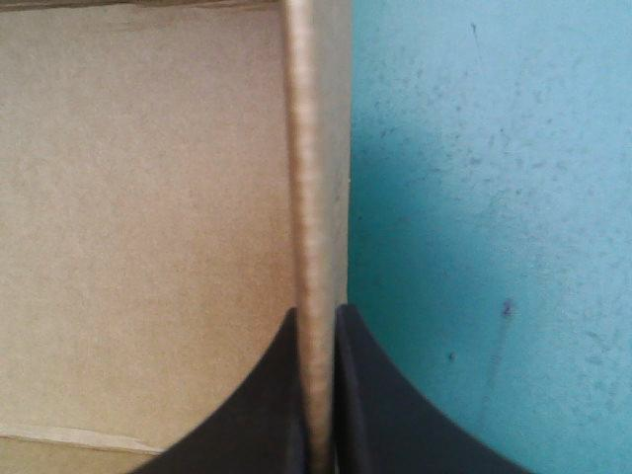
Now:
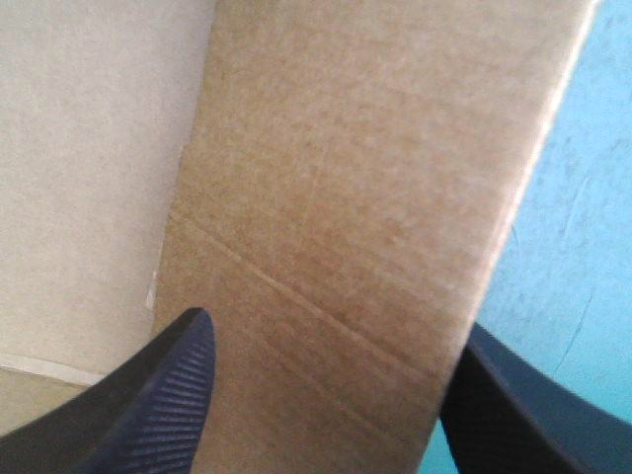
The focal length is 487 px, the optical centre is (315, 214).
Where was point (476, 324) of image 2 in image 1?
on the gripper
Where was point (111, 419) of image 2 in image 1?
on the gripper
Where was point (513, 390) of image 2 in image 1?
on the gripper
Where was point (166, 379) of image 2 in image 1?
on the gripper
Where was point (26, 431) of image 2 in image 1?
on the gripper
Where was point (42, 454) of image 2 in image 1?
on the gripper
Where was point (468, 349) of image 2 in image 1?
on the gripper
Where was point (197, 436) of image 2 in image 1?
on the gripper
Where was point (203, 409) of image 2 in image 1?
on the gripper
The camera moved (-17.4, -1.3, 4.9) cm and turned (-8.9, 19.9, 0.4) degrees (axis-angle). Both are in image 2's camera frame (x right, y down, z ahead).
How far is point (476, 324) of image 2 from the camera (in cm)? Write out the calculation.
In image 1: it moves with the camera, so can't triangulate
Depth by eye: about 10.6 cm
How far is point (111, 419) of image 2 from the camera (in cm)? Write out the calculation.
In image 1: it moves with the camera, so can't triangulate
Depth by eye: about 7.3 cm
